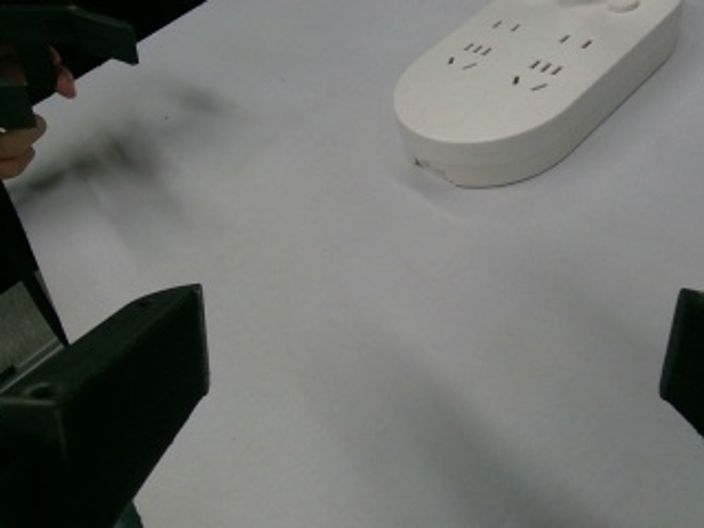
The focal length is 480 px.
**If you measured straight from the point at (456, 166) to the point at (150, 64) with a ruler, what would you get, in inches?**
15 inches

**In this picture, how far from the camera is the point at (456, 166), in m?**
0.23 meters

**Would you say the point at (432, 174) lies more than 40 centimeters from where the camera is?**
no

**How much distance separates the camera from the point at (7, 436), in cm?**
6 centimeters

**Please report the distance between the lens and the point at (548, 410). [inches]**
6 inches

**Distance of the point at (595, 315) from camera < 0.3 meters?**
yes

